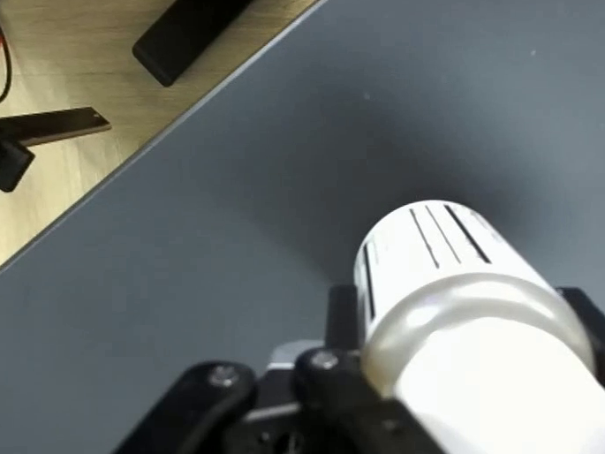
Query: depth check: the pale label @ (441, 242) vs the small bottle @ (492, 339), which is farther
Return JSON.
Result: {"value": "pale label"}
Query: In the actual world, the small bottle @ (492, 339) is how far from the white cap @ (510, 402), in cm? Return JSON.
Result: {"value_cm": 1.5}
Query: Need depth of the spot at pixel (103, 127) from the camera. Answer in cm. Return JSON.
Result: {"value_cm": 41.5}
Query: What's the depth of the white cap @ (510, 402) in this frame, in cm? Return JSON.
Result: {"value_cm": 11.1}
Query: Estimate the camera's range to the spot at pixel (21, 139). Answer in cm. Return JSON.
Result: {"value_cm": 31.6}
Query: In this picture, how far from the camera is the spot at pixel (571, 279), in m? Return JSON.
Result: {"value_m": 0.215}
